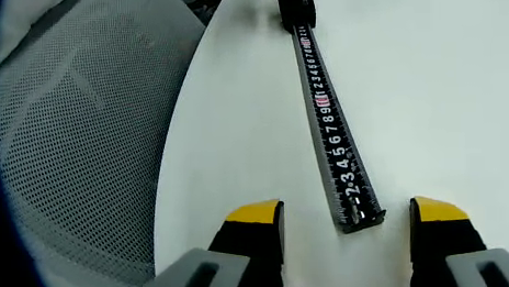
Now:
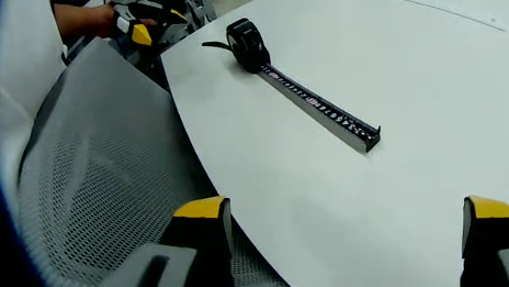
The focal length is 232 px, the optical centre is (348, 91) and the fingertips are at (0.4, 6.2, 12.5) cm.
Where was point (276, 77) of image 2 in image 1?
[307, 46]
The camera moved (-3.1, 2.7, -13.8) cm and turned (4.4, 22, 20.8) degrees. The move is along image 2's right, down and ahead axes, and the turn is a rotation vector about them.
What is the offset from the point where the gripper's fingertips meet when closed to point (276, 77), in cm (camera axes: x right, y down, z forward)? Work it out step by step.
Same point in image 1: (307, 46)
Lens distortion: small
Corrected for the turn = (307, 46) rotated by (-4.4, -22, -20.8) degrees = (193, 96)
Parallax in x = 193 - 276 = -83 px
Pixels from centre = 193 - 348 = -155 px
Depth = (focal length * move right - pixels from centre * move ahead) / parallax = (232 * (-3.1) - (-155) * (-13.8)) / (-83) = (-719.2 - 2139) / (-83) = -2858.2 / (-83) = 34.4 cm
Right of the camera ≈ -11.0 cm
Down from the camera ≈ -2.1 cm
Offset = (right, down, depth) - fingertips = (-11.0, -2.1, 34.4) - (0.4, 6.2, 12.5) = (-11.4, -8.3, 21.9) cm
Between the fingers? no
